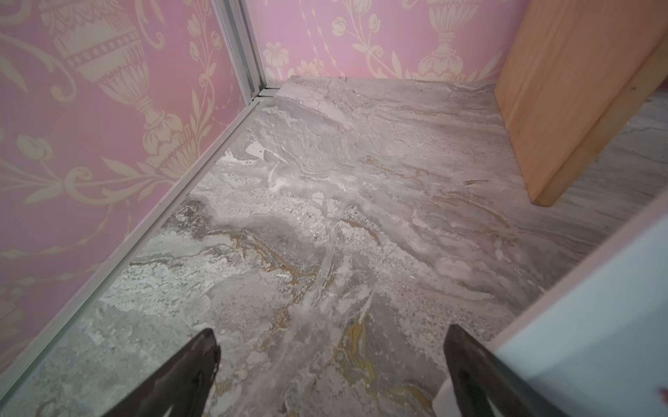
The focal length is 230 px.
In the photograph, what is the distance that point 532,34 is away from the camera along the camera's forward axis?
0.23m

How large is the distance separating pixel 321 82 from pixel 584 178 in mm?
343

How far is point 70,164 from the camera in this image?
21.0cm

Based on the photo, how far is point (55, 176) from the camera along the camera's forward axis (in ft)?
0.66

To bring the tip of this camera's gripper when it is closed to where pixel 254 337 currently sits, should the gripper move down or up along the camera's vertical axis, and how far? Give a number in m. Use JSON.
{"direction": "down", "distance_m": 0.028}

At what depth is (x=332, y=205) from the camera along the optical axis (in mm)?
214

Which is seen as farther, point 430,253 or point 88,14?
point 88,14

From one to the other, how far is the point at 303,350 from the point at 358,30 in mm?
395

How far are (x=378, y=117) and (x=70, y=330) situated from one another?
335mm

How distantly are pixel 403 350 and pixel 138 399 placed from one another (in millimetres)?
124

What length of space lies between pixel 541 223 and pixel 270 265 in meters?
0.21

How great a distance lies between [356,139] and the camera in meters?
0.28

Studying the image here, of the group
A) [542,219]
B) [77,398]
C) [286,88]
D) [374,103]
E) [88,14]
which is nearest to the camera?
[77,398]

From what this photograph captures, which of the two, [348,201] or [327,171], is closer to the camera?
[348,201]

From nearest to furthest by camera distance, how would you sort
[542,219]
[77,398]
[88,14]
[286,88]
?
[77,398] < [542,219] < [88,14] < [286,88]

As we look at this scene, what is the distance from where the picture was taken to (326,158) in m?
0.26

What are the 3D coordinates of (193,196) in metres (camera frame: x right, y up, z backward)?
(-0.137, 0.007, -0.233)

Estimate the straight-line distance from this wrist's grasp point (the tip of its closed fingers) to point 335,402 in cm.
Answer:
5.7

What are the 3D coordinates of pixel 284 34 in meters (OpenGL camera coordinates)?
(-0.078, 0.263, -0.386)

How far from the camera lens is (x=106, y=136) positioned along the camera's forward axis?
23.5 centimetres

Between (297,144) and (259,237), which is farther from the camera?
(297,144)

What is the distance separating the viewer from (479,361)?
74mm

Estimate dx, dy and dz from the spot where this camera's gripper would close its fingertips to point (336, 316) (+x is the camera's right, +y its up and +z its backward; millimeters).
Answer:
(3, -18, -58)

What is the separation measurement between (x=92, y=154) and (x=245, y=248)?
0.596ft

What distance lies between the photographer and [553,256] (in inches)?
6.59

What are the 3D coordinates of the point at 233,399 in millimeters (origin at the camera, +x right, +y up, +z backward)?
(-54, -101, -129)

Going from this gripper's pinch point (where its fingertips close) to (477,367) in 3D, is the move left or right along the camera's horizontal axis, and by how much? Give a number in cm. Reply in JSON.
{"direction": "right", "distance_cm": 4.6}
